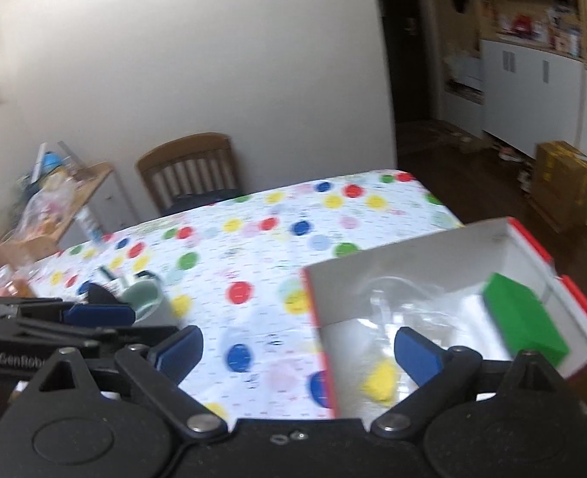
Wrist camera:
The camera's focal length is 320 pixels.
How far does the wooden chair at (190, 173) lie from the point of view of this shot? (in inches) I'd estimate 52.6in.
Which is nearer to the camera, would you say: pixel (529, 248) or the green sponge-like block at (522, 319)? The green sponge-like block at (522, 319) is nearer the lens.
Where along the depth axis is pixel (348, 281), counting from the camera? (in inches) Looks like 14.2in.
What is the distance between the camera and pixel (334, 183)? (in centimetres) 69.8cm, roughly.
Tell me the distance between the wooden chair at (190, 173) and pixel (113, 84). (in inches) They're about 21.1in apart.
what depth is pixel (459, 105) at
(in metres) Around 2.431m.
